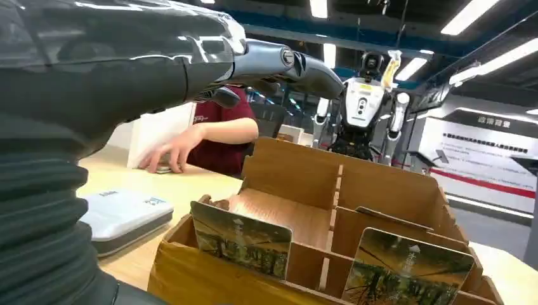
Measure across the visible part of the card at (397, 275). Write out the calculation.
True span ≈ 5.3 cm
Endpoints: (353, 263), (456, 291)
Apparent span = √((456 - 353)² + (291 - 263)²) = 107 px
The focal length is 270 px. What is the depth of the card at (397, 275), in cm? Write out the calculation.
Distance = focal length × true span / apparent span = 270 × 5.3 / 107 = 13.4 cm
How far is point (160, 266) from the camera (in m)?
0.159
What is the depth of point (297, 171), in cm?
29.0
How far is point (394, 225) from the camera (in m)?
0.202
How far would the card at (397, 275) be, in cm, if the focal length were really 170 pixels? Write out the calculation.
Distance = focal length × true span / apparent span = 170 × 5.3 / 107 = 8.4 cm
